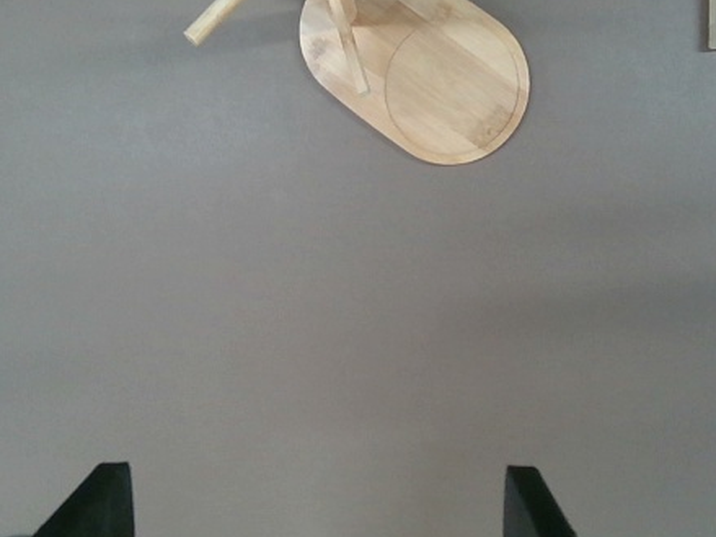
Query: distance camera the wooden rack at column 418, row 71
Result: 22.2 inches.
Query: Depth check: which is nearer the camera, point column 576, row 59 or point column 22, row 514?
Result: Point column 576, row 59.
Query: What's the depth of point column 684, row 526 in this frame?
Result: 25.0 inches.
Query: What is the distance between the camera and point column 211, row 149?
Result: 23.5 inches.
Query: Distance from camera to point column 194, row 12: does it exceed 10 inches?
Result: Yep.
